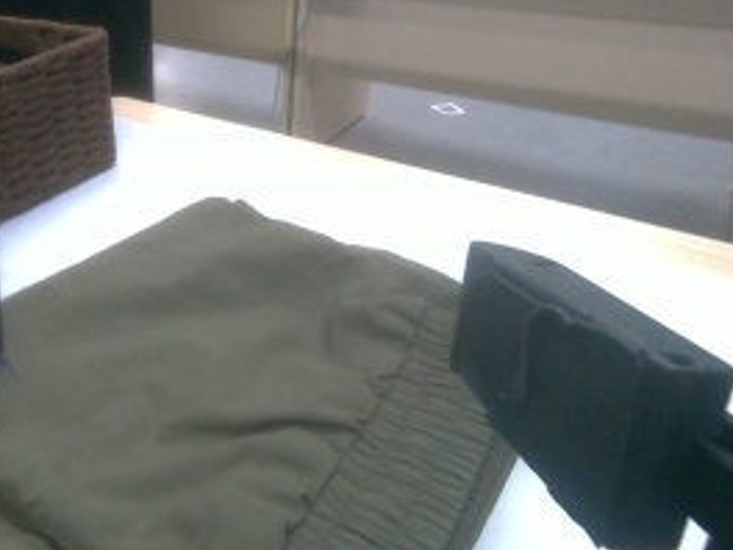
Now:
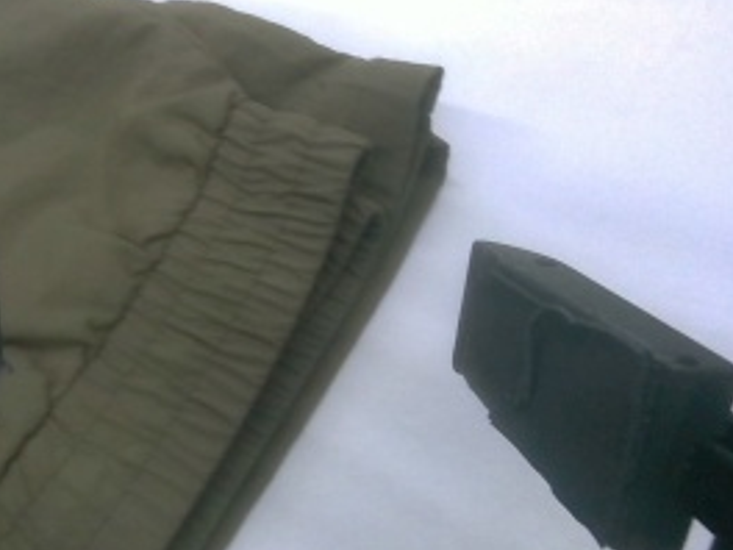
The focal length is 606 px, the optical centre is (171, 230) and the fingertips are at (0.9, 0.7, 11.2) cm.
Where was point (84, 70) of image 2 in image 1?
[305, 274]
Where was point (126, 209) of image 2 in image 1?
[357, 359]
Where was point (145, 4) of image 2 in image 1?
[341, 243]
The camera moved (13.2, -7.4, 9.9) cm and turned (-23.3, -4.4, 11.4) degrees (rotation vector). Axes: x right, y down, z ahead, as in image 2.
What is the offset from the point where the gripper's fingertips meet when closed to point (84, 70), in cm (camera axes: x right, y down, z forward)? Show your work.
In image 1: (305, 274)
Lens distortion: small
With the camera's turn undone = (305, 274) rotated by (23.3, 4.4, -11.4) degrees = (346, -17)
Disparity in x = 346 - 84 = 262 px
Pixels from centre = 346 - 171 = 175 px
Depth = (focal length * move right - pixels from centre * move ahead) / disparity = (606 * 13.2 - 175 * 9.9) / 262 = (7999.2 - 1732.5) / 262 = 6266.7 / 262 = 23.9 cm
Right of the camera = (x - centre x) * depth / focal length = (84 - 171) * 23.9 / 606 = -3.4 cm
Down from the camera = (y - centre y) * depth / focal length = (70 - 230) * 23.9 / 606 = -6.3 cm
Offset = (right, down, depth) - fingertips = (-3.4, -6.3, 23.9) - (0.9, 0.7, 11.2) = (-4.3, -7.0, 12.7) cm
Between the fingers? no
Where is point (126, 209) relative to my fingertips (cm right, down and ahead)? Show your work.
In image 1: (357, 359)
Lens distortion: small
With the camera's turn undone = (357, 359) rotated by (23.3, 4.4, -11.4) degrees = (409, 65)
Disparity in x = 409 - 126 = 283 px
Pixels from centre = 409 - 171 = 238 px
Depth = (focal length * move right - pixels from centre * move ahead) / disparity = (606 * 13.2 - 238 * 9.9) / 283 = (7999.2 - 2356.2) / 283 = 5643 / 283 = 19.9 cm
Right of the camera = (x - centre x) * depth / focal length = (126 - 171) * 19.9 / 606 = -1.5 cm
Down from the camera = (y - centre y) * depth / focal length = (209 - 230) * 19.9 / 606 = -0.7 cm
Offset = (right, down, depth) - fingertips = (-1.5, -0.7, 19.9) - (0.9, 0.7, 11.2) = (-2.4, -1.4, 8.7) cm
Between the fingers? no
